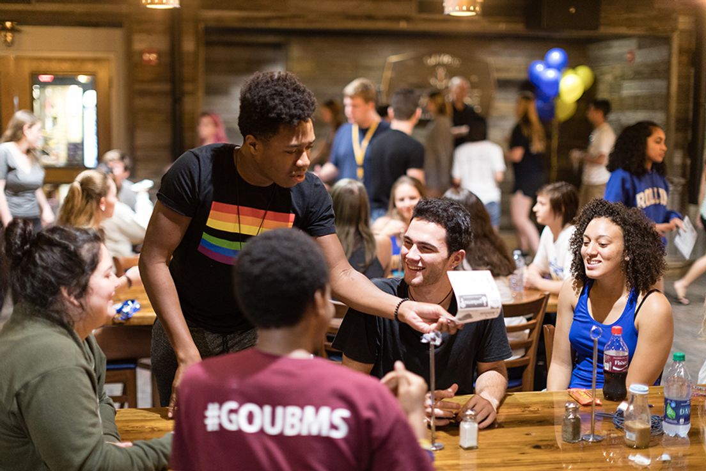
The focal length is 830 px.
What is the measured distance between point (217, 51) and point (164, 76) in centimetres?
105

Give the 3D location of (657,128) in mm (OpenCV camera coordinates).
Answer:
(2006, -705, 5492)

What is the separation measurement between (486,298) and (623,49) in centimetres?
855

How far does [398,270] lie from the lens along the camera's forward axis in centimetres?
483

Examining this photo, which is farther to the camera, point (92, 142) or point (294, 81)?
point (92, 142)

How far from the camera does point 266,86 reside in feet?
7.45

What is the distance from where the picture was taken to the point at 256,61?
928 cm

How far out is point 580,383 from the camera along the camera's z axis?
298cm

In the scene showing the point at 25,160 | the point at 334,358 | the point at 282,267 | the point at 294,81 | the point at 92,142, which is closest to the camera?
the point at 282,267

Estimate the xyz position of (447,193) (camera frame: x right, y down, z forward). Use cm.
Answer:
(54, -24, 475)

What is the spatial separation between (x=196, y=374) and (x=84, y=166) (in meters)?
7.66

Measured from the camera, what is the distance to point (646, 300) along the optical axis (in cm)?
290

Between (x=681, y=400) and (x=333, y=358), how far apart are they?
2.03 m

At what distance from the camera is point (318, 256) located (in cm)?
138

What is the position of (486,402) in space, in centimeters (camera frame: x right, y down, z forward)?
(39, 48, 240)

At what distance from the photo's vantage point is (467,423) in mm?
2195

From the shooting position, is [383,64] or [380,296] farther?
[383,64]

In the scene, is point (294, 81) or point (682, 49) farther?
point (682, 49)

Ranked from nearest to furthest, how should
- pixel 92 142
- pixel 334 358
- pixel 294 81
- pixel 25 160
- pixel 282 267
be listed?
pixel 282 267 < pixel 294 81 < pixel 334 358 < pixel 25 160 < pixel 92 142

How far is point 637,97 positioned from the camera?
971cm

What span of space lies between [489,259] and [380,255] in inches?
25.0

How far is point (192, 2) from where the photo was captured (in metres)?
8.30

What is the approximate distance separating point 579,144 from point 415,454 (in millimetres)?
9669
